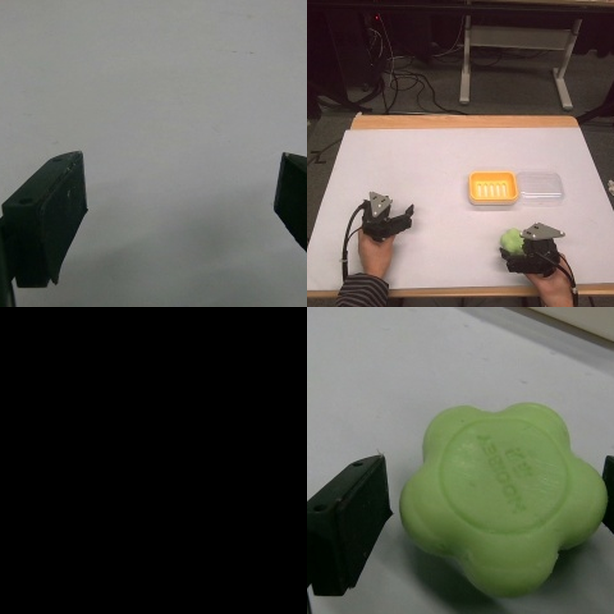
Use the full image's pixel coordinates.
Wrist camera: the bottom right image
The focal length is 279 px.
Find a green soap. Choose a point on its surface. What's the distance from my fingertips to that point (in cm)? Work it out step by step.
Where the fingertips would meet: pixel (490, 476), depth: about 11.2 cm
Green soap: pixel (504, 493), depth: about 7.9 cm
Forward = object depth - fingertip depth = 7.9 - 11.2 = -3.3 cm
Right of the fingertips: about 0.1 cm
Down from the fingertips: about 0.3 cm
Total distance = sqrt(forward^2 + right^2 + down^2) = sqrt((-3.3)^2 + 0.1^2 + 0.3^2) = 3.3 cm
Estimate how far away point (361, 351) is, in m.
0.16
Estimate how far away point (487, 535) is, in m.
0.07
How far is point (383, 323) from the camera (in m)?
0.17
